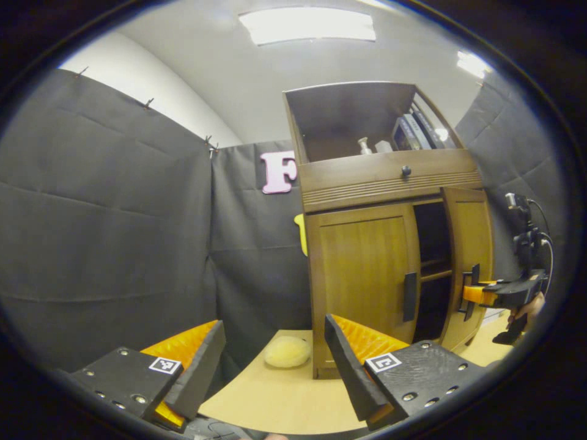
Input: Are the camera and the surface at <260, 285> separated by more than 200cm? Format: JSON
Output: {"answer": false}
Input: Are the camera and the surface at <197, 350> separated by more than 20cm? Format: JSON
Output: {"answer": false}
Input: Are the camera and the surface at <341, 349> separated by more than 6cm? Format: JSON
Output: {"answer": true}
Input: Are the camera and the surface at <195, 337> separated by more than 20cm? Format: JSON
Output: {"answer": false}
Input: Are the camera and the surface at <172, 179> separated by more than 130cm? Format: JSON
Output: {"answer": false}
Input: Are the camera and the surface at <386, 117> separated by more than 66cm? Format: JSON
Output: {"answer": true}
